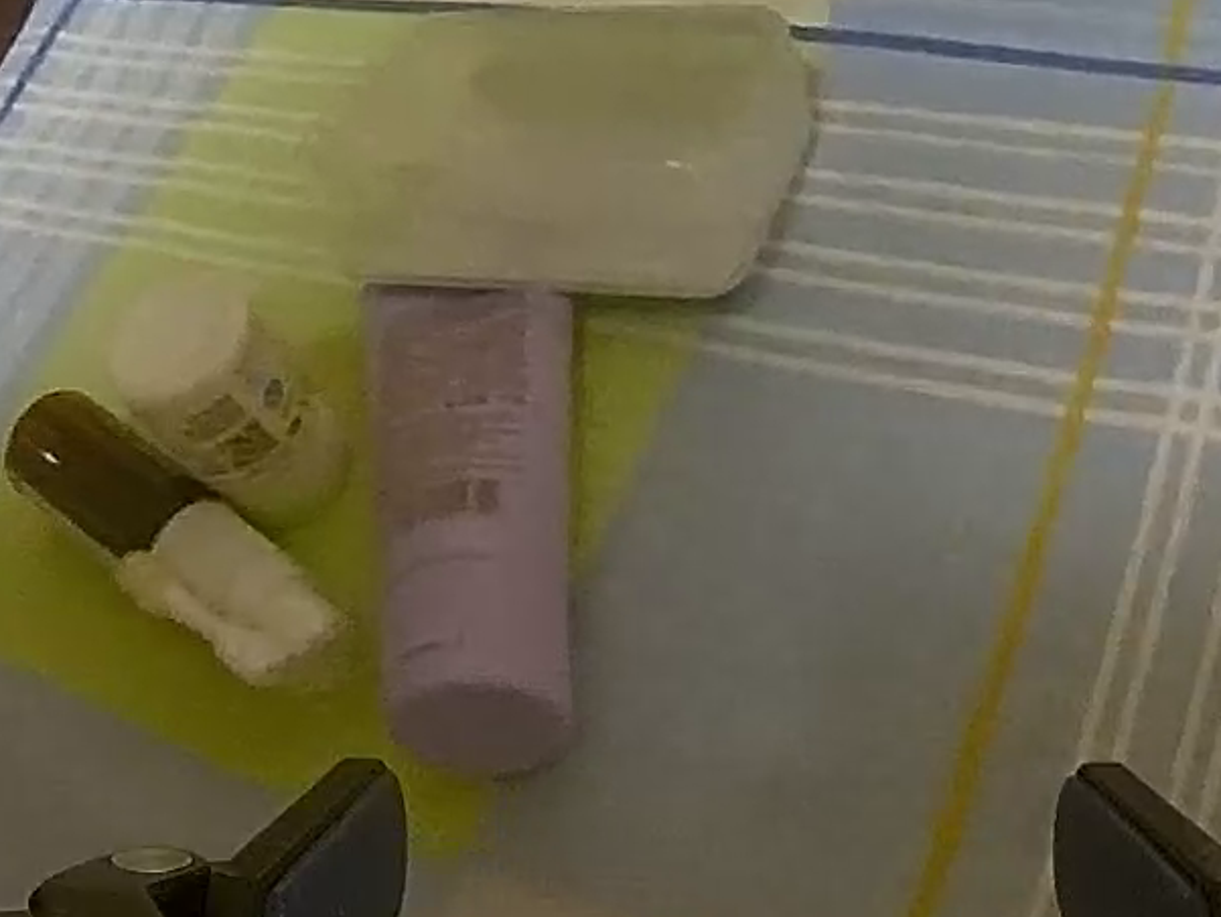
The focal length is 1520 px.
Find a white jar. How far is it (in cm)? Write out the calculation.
Position in the image: (199, 366)
Opposite edges: (164, 449), (294, 355)
Size in the image = √((294 − 164)² + (449 − 355)²) = 160 px
Real size ≈ 2.7 cm
Distance from the camera = focal length × real size ÷ size in the image = 1520 × 2.7 ÷ 160 = 25.6 cm
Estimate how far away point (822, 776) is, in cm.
22.2
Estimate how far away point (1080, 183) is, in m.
0.264
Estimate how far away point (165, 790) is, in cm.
24.8
